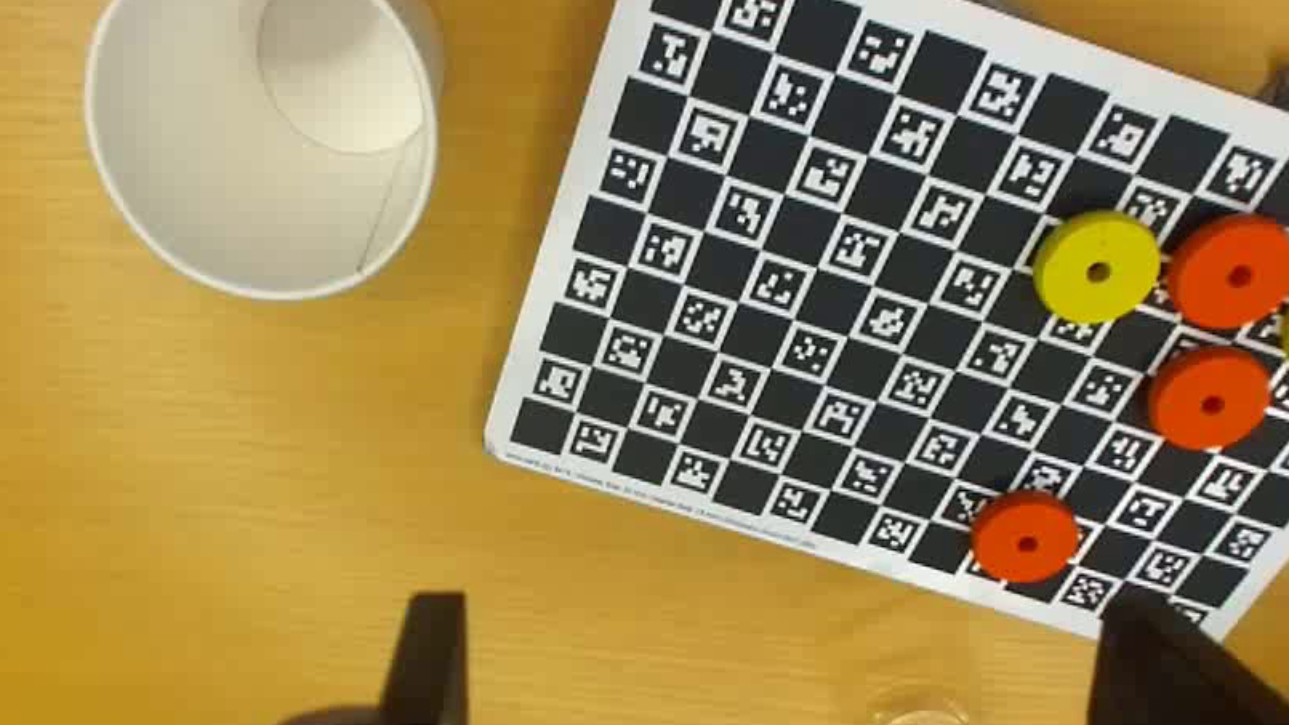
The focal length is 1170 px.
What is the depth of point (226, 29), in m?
0.353
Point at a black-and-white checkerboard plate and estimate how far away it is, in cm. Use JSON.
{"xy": [796, 368], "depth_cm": 41.4}
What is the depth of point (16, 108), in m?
0.401
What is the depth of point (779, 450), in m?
0.432
